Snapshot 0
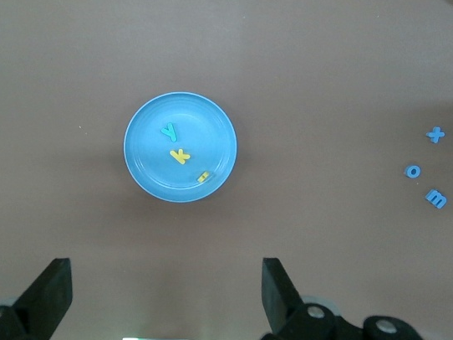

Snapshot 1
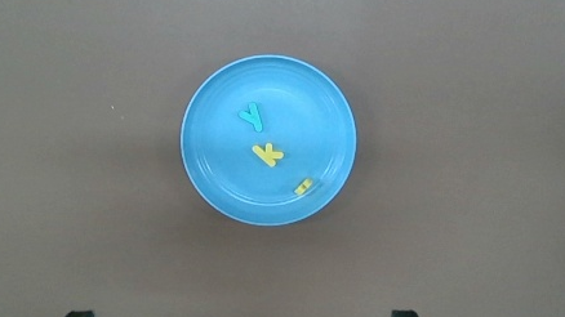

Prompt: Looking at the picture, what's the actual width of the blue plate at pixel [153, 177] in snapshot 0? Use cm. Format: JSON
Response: {"result_cm": 19.9}

